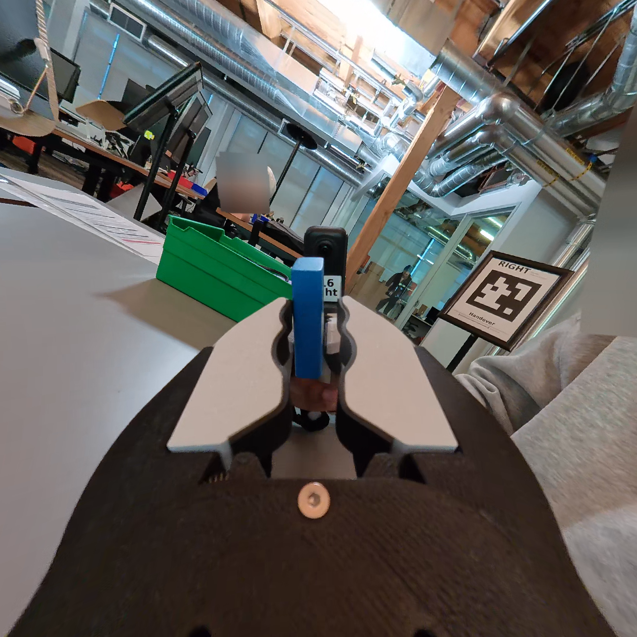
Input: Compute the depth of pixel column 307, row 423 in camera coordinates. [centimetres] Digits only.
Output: 27.5
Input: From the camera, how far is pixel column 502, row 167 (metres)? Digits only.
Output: 3.262
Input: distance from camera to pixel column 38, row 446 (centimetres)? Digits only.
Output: 14.6
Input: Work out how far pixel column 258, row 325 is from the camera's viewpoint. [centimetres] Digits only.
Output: 10.4
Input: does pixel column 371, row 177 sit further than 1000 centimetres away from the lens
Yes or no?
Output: no
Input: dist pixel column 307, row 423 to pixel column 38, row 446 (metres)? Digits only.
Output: 0.196
